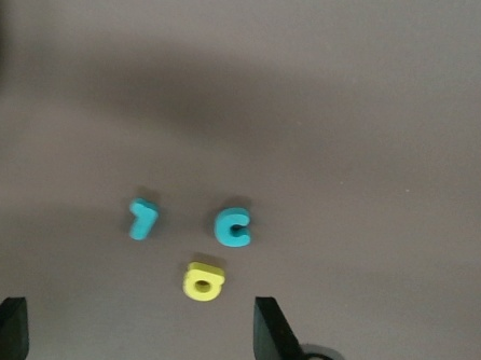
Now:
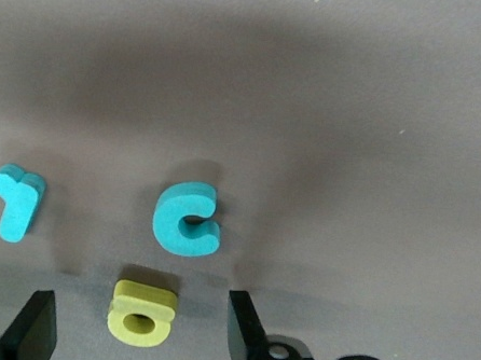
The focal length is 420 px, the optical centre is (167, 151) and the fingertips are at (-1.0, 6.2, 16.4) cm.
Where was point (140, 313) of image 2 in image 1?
[203, 280]
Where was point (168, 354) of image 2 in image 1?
[217, 305]
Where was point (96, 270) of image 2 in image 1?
[180, 255]
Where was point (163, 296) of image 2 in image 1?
[217, 270]
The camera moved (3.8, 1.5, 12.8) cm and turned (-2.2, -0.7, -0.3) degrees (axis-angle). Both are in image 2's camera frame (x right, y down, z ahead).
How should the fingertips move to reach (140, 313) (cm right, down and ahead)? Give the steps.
In image 1: (203, 280)
Lens distortion: small
With the camera's turn undone = (203, 280) rotated by (2.2, 0.7, 0.3) degrees = (207, 263)
Shift in x = 207 - 140 = 67 px
Pixels from centre = 207 - 167 = 40 px
Depth = (focal length · move right - pixels from centre · move ahead) / shift = (420 · 3.8 - 40 · 12.8) / 67 = (1596 - 512) / 67 = 1084 / 67 = 16.2 cm
Right of the camera = (x - centre x) · depth / focal length = (140 - 167) · 16.2 / 420 = -1.0 cm
Down from the camera = (y - centre y) · depth / focal length = (313 - 151) · 16.2 / 420 = 6.2 cm
From the fingertips = (right, down, depth) - fingertips = (-1.0, 6.2, 16.2) - (-1.0, 6.2, 16.4) = (0.0, 0.0, -0.2) cm
Would the fingertips close on that exact spot? yes
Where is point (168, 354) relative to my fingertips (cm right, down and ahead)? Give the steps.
In image 1: (217, 305)
Lens distortion: small
With the camera's turn undone = (217, 305) rotated by (2.2, 0.7, 0.3) degrees = (221, 287)
Shift in y = 287 - 354 = -67 px
Pixels from centre = 287 - 151 = 136 px
Depth = (focal length · move down - pixels from centre · move ahead) / shift = (420 · 1.5 - 136 · 12.8) / (-67) = (630 - 1740.8) / (-67) = -1110.8 / (-67) = 16.6 cm
Right of the camera = (x - centre x) · depth / focal length = (168 - 167) · 16.6 / 420 = 0.0 cm
Down from the camera = (y - centre y) · depth / focal length = (354 - 151) · 16.6 / 420 = 8.0 cm
From the fingertips = (right, down, depth) - fingertips = (0.0, 8.0, 16.6) - (-1.0, 6.2, 16.4) = (1.0, 1.8, 0.2) cm
Would the fingertips close on that exact spot? no
